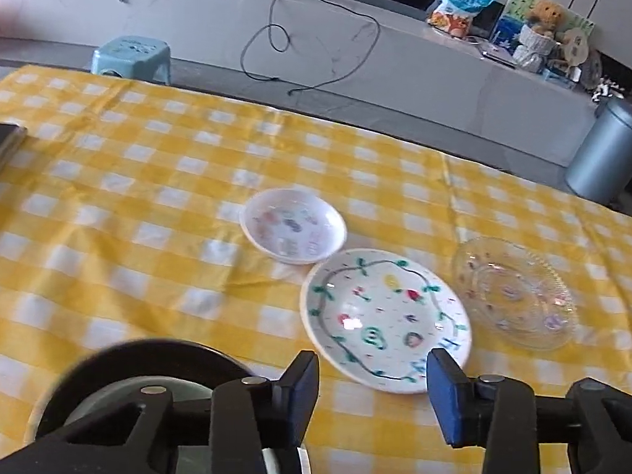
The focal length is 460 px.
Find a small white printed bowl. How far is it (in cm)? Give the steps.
Pixel: (289, 224)
Opposite edges: (247, 202), (339, 248)
Apparent span = √((339 − 247)² + (248 − 202)²) = 103 px
Physical span ≈ 9.5 cm
Distance from the camera = focal length × physical span / apparent span = 460 × 9.5 / 103 = 42.4 cm
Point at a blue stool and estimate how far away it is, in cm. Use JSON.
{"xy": [128, 57], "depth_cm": 107.6}
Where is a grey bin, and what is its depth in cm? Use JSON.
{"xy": [622, 135], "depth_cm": 145.9}
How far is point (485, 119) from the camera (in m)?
1.64
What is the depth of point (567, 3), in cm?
153.7
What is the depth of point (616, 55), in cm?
168.0
